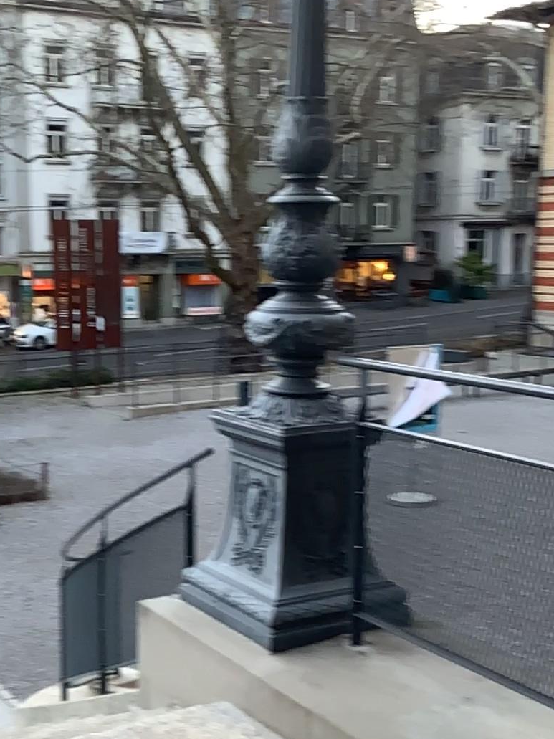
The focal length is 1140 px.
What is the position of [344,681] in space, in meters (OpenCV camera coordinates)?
(0.21, 1.00, 3.65)

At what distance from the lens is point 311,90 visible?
12.8 feet

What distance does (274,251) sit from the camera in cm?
406

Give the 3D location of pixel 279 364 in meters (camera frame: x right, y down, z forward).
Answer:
(0.01, -0.02, 4.09)

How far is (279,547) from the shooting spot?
4.02 m

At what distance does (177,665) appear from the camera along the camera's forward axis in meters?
4.11

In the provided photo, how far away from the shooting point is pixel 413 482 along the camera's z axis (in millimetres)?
3681

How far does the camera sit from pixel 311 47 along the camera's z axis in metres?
3.90

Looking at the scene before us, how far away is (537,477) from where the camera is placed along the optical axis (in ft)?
10.6

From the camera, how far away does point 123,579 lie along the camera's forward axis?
14.6 feet

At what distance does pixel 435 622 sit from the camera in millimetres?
3638
